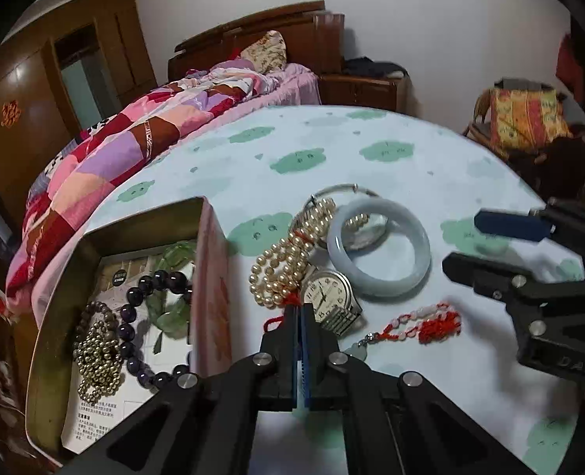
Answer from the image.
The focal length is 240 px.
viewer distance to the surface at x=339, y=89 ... 133.2 cm
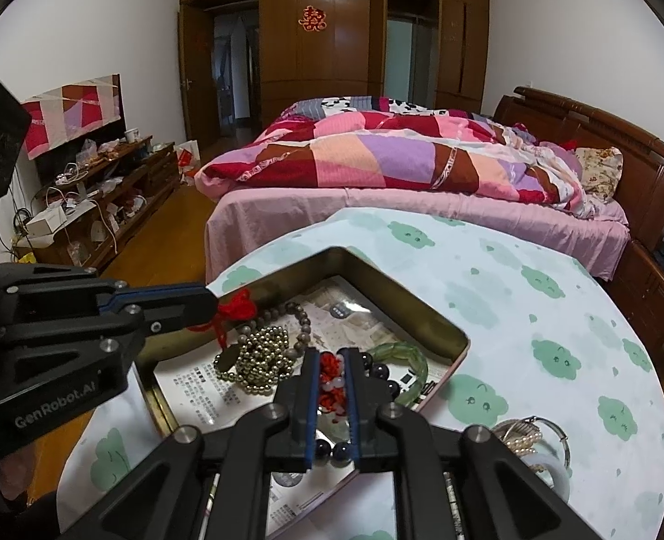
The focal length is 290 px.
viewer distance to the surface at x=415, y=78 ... 298.4 cm
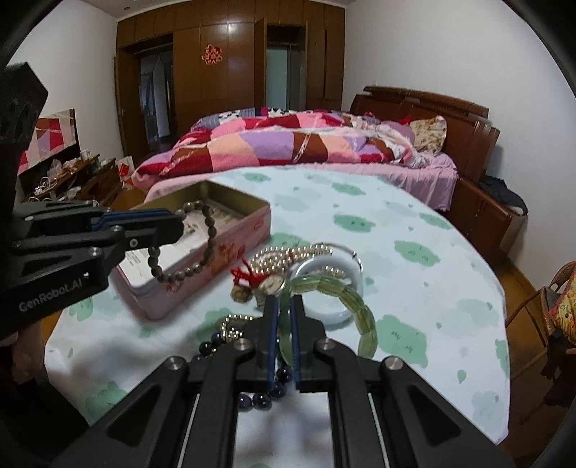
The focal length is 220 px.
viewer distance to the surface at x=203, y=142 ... 106.2 cm
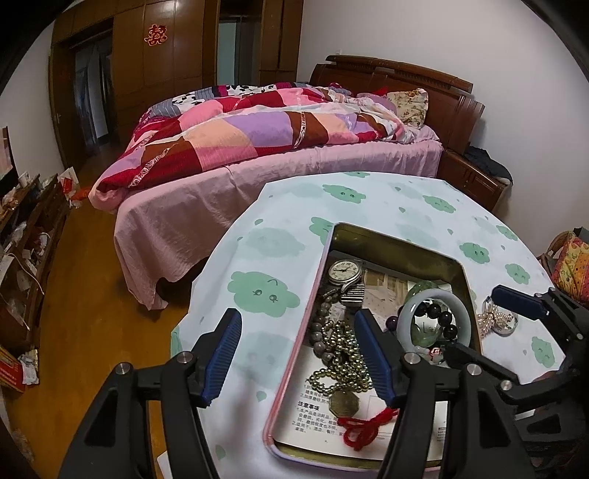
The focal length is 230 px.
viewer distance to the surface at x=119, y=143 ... 232.6 cm
